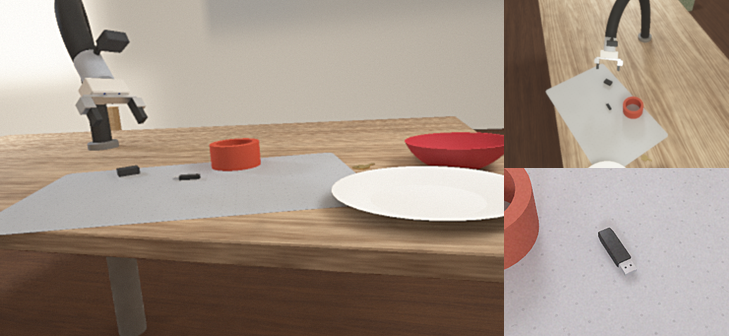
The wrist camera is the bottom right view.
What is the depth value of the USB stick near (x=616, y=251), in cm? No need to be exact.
Maybe 30 cm.

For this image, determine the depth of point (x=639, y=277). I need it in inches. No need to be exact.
The camera is 12 in from point (x=639, y=277).

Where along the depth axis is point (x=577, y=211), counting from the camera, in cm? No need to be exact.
The depth is 33 cm.

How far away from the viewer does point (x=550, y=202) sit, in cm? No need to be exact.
Roughly 33 cm from the viewpoint.

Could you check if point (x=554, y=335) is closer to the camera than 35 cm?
Yes.

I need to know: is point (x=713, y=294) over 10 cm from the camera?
Yes.

